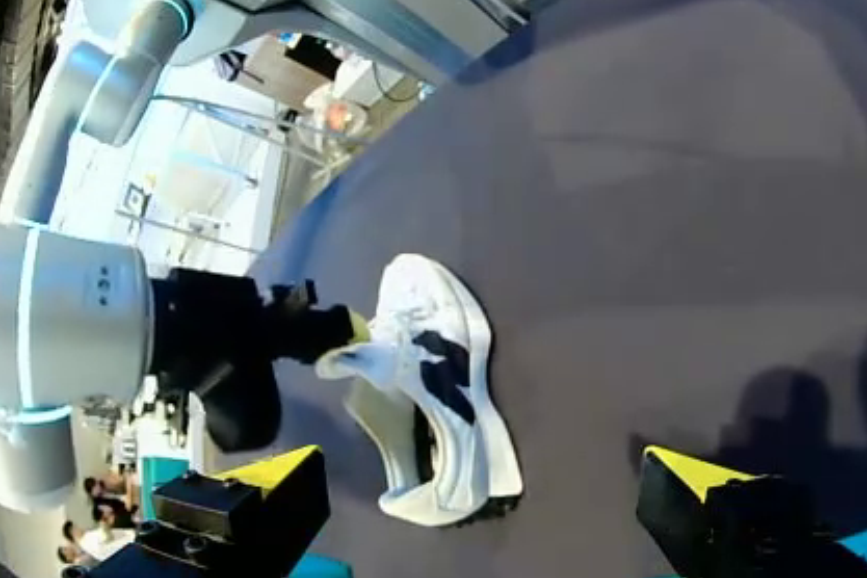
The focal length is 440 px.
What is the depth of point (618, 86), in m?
0.404
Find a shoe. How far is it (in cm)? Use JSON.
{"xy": [421, 362], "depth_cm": 38.2}
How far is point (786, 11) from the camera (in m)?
0.287
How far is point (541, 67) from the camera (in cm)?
48.1
